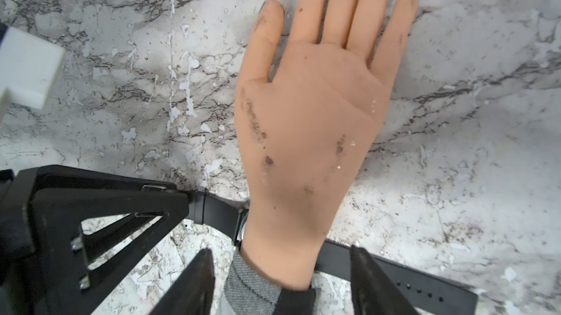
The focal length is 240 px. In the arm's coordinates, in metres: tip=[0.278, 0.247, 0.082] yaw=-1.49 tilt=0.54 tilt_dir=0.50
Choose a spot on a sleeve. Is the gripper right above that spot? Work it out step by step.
Sleeve: pixel (263, 313)
Where the gripper would land: (291, 231)
Gap right in the picture ≈ -0.014 m
Gap up in the picture ≈ -0.040 m
Picture right, in the arm's axes = (cos(yaw), sin(yaw)) = (cos(-1.49), sin(-1.49)) = (0.081, -0.997)
Picture up, in the arm's axes = (-sin(yaw), cos(yaw)) = (0.997, 0.081)
Move = gap right · picture right + gap up · picture up = -0.014 · (0.081, -0.997) + (-0.040) · (0.997, 0.081) = (-0.041, 0.011) m
New position = tip + move = (0.278, 0.247) + (-0.041, 0.011) = (0.237, 0.258) m
Length of the move = √((-0.041)² + 0.011²) = 0.042 m
Lined up (within 0.02 m)? 0.042 ≥ 0.02, so no
